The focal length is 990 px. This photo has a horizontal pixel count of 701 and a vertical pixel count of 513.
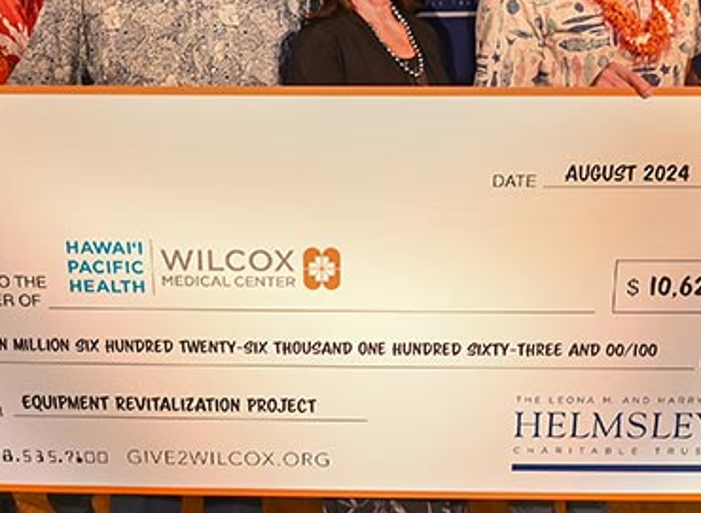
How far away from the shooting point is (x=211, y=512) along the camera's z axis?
258 cm

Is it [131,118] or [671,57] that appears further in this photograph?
[671,57]

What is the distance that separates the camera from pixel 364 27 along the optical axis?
2.07m

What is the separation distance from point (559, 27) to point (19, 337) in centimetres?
133

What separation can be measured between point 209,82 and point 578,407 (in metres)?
1.05

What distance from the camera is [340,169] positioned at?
1900 millimetres

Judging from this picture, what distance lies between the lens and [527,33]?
84.6 inches

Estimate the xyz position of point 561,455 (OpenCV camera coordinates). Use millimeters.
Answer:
(453, 424, 2124)

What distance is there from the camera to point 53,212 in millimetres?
1949

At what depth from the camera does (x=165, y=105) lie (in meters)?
1.86

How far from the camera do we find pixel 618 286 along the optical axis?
6.46 ft

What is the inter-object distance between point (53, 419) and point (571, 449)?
1.11 m

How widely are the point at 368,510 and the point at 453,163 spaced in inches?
35.6

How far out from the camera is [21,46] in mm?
2244

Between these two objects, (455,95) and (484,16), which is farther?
(484,16)

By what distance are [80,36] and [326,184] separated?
2.23 ft

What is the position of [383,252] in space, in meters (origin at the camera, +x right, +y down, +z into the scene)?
(0.07, -0.01, 1.96)

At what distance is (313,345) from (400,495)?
411 millimetres

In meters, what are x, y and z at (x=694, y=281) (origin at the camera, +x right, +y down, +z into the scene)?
(0.68, 0.05, 1.95)

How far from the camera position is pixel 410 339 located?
6.66 feet
